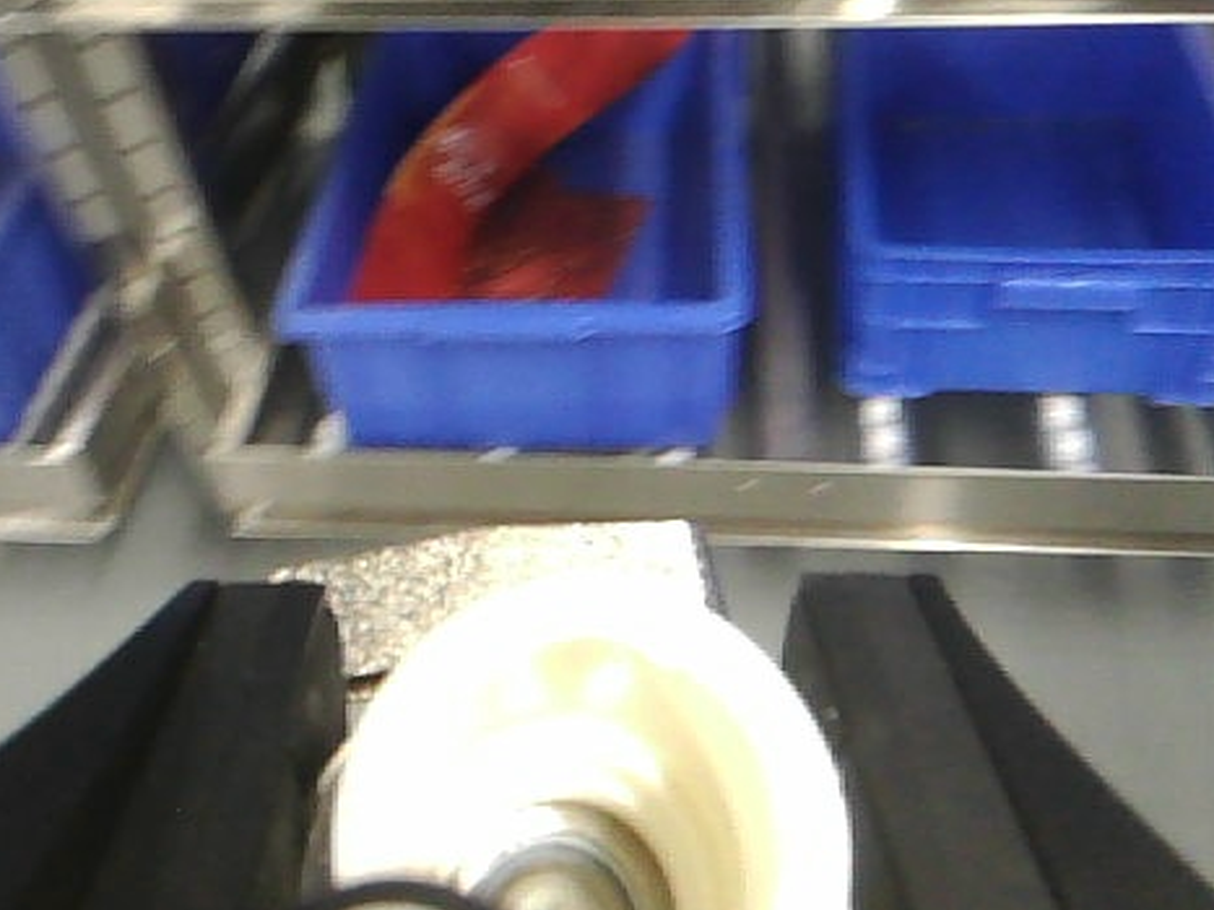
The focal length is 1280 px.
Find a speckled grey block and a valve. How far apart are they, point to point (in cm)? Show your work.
Speckled grey block: at (495, 565), depth ~ 11.7 cm
Valve: at (586, 783), depth ~ 8.7 cm
Gap in the image plane ~ 1.1 cm
Depth gap = 11.7 - 8.7 = 3.0 cm
Distance = sqrt(gap in the image plane**2 + depth gap**2) = sqrt(1.1**2 + 3.0**2) = 3.2 cm
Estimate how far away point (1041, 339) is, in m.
0.93
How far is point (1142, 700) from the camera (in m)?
1.08
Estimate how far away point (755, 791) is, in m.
0.09
